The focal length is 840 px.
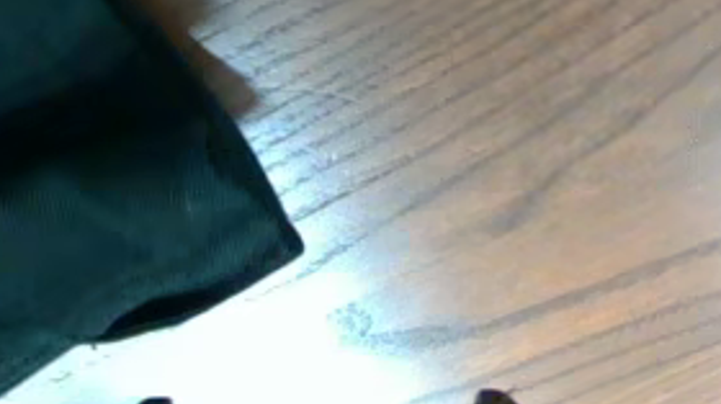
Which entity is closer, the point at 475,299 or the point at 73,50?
the point at 73,50

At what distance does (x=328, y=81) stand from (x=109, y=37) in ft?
0.164

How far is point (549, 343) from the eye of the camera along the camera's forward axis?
0.273 m

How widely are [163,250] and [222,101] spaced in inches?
1.48

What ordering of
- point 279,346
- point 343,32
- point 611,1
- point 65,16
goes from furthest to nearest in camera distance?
point 279,346
point 611,1
point 343,32
point 65,16

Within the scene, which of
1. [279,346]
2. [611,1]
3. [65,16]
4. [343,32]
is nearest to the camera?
[65,16]

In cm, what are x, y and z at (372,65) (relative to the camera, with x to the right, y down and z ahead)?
(0.2, -3.1, 19.0)

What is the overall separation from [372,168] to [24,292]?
8.6 cm

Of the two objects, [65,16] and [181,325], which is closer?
[65,16]

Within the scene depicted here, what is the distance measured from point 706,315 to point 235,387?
16.4 centimetres

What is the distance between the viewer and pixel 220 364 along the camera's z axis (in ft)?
0.747

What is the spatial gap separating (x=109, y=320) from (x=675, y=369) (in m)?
0.205

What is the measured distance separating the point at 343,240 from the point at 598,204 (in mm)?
77

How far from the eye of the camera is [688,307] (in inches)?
11.31

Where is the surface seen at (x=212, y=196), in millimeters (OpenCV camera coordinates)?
(-34, -1, 187)

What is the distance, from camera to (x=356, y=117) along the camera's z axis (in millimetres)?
196

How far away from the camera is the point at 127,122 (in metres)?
0.173

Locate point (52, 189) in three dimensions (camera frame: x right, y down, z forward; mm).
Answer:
(-65, -3, 172)

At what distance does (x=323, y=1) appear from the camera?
17.6 centimetres

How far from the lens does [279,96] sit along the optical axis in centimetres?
18.6

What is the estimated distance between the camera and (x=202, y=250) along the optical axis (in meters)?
0.195

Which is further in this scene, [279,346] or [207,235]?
[279,346]

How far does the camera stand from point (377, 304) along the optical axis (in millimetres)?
235
